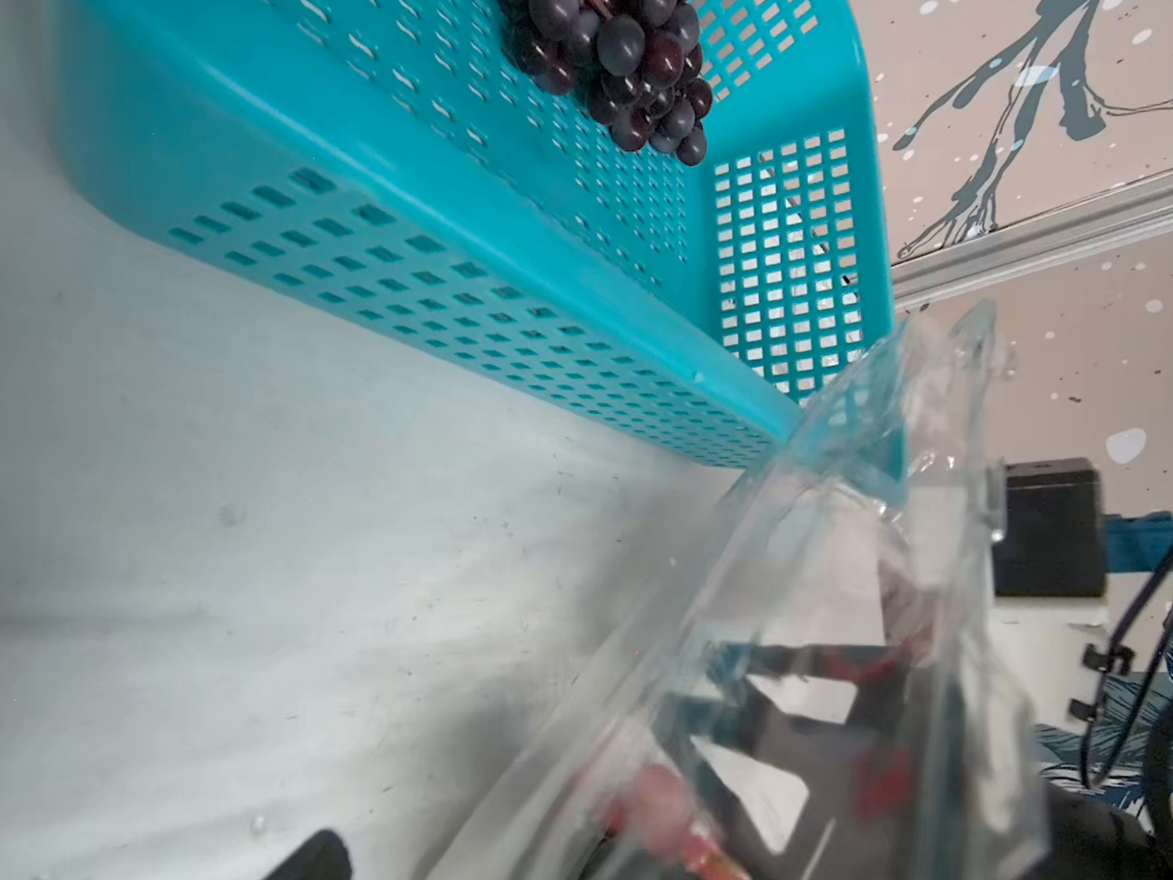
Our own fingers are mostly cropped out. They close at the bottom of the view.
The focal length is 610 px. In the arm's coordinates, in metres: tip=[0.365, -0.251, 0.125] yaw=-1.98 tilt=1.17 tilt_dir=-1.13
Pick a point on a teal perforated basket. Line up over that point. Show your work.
Teal perforated basket: at (311, 128)
Where the gripper would land: (281, 801)
Offset right in the image ~ -0.064 m (measured in the arm's xy plane; from this camera angle, the point appears right of the landing spot)
Offset up in the image ~ 0.078 m
Image right, in the arm's axes = (cos(yaw), sin(yaw)) = (cos(-1.98), sin(-1.98)) = (-0.398, -0.917)
Image up, in the arm's axes = (-sin(yaw), cos(yaw)) = (0.917, -0.398)
Move = offset right * image right + offset up * image up = -0.064 * (-0.398, -0.917) + 0.078 * (0.917, -0.398) = (0.097, 0.028) m
New position = tip + move = (0.365, -0.251) + (0.097, 0.028) = (0.462, -0.223) m
Length of the move = sqrt(0.097**2 + 0.028**2) = 0.101 m
Lined up before moving (within 0.02 m)? 0.101 >= 0.02, so no
